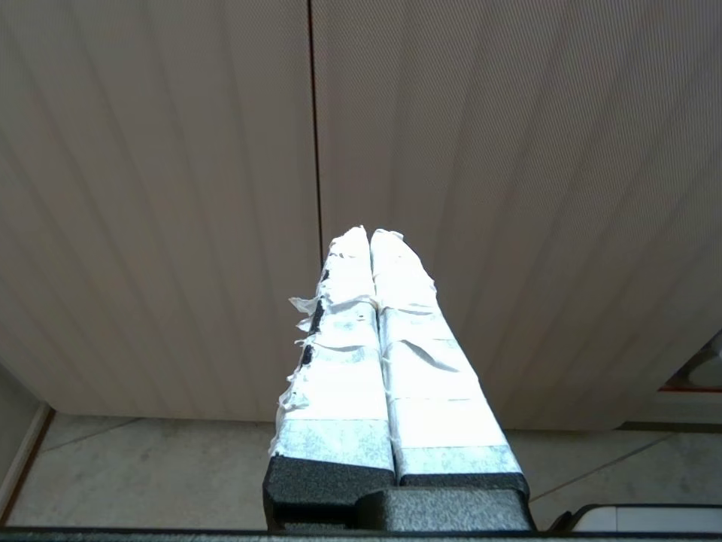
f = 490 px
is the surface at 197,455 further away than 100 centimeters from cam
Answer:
no
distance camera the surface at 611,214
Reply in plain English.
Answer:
Roughly 40.4 centimeters from the viewpoint.
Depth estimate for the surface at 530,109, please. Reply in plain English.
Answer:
33.3 centimeters or so.
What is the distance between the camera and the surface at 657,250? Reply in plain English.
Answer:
Around 43.7 centimeters.
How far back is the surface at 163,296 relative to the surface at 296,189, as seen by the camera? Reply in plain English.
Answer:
10.8 centimeters.
